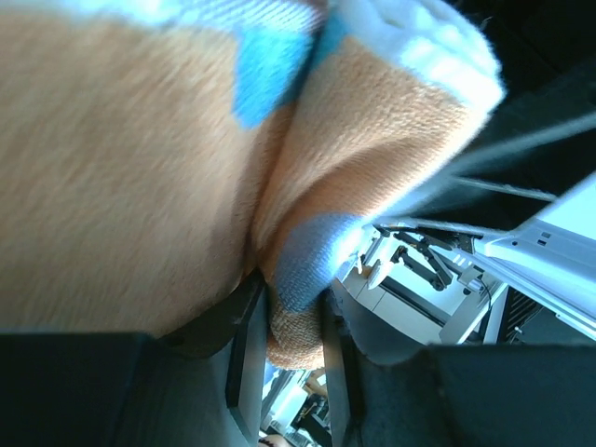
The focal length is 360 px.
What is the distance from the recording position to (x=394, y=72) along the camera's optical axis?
0.08m

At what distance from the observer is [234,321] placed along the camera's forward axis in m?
0.09

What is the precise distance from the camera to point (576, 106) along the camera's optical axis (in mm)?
100

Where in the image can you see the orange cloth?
(140,187)

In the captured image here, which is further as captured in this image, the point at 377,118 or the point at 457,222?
the point at 457,222

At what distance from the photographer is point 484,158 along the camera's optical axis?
11.7 cm

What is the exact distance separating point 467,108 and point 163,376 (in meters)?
0.09

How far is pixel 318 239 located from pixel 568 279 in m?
0.43

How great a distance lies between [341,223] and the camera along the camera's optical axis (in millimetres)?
112

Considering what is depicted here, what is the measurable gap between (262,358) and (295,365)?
0.02 m

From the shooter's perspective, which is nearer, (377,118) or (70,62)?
(70,62)

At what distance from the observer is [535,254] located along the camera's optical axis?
427 millimetres

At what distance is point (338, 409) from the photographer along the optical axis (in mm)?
85

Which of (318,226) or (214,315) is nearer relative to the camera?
(214,315)

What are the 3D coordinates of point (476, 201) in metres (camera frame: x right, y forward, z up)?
(0.069, 0.142, 0.010)

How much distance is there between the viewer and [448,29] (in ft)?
0.28

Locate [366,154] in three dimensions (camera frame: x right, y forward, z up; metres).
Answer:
(0.019, 0.104, 0.021)
